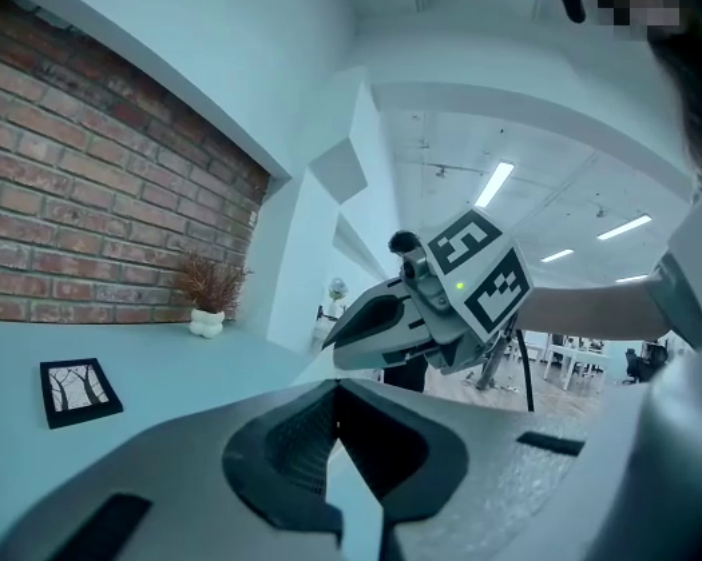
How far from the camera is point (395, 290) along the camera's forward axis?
209mm

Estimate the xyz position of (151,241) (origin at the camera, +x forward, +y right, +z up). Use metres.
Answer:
(0.429, -0.578, 0.118)

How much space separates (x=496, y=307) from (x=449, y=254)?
0.05m

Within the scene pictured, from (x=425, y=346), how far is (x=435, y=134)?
9.474 ft

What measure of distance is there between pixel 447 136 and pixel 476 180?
99.4 centimetres

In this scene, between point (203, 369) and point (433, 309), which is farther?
point (203, 369)

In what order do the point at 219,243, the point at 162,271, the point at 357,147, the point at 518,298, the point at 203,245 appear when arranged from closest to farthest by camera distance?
the point at 518,298
the point at 162,271
the point at 203,245
the point at 219,243
the point at 357,147

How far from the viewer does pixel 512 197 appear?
2.71 metres

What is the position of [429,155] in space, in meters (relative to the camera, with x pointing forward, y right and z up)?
(2.509, 1.128, 1.743)

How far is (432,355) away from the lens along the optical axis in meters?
0.20

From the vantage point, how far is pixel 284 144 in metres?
0.71

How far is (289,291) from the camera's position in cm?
85.5

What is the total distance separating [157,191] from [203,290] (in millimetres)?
334

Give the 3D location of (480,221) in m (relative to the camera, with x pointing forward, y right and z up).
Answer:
(0.145, 0.104, 0.047)

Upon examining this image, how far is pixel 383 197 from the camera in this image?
2437 mm

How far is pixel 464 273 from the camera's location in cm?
13.6

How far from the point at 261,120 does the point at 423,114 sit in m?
2.19

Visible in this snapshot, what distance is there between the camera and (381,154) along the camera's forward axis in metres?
2.13

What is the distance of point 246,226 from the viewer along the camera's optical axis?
78.8 centimetres

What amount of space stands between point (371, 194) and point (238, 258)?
1.55 metres

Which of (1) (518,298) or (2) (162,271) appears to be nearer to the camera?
(1) (518,298)

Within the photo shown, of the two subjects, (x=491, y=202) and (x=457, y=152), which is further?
(x=491, y=202)

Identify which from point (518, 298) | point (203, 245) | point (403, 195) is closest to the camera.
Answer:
point (518, 298)
